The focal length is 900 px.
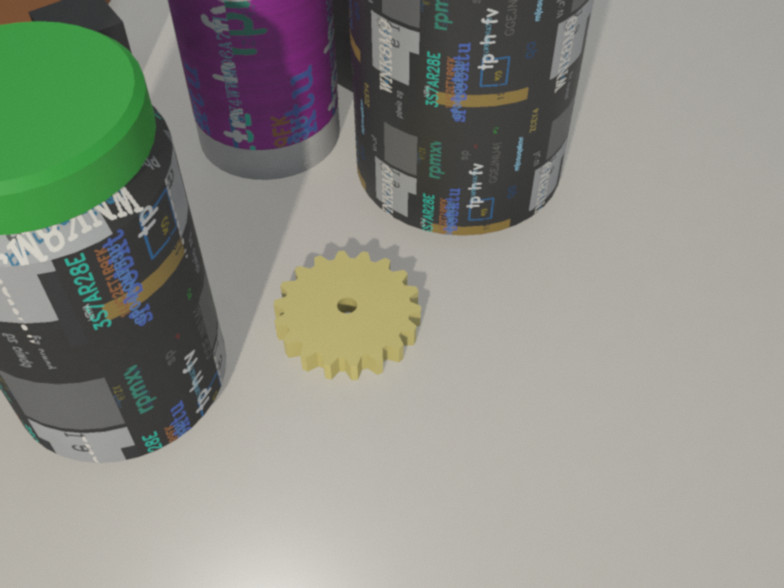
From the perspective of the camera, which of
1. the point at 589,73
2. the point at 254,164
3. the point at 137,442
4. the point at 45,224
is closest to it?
the point at 45,224

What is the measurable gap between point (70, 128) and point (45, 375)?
68 mm

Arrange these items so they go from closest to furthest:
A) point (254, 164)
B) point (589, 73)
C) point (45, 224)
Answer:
point (45, 224) < point (254, 164) < point (589, 73)

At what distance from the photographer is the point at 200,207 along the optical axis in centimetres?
33.3

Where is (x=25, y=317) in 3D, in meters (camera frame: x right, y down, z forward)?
(-0.084, 0.005, 0.207)

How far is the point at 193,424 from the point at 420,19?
13.4 cm

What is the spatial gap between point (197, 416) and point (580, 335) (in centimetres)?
12.5

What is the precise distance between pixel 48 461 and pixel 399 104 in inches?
5.93

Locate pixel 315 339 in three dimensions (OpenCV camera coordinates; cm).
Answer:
(-2.4, 1.4, 28.5)

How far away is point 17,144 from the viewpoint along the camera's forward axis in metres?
0.188

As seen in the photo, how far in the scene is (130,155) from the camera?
0.196m

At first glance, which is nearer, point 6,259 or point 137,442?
point 6,259

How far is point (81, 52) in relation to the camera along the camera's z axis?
207 millimetres

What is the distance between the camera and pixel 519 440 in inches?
10.65

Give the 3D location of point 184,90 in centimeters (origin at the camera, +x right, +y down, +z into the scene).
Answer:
(-8.7, -8.5, 37.6)

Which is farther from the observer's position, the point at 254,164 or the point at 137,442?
the point at 254,164

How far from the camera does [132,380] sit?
9.26 inches

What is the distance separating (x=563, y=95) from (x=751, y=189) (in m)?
0.099

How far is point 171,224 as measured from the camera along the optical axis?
0.715ft

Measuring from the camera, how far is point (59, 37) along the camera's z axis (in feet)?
0.693

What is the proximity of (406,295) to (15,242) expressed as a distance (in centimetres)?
13.4

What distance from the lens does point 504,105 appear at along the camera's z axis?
272 mm
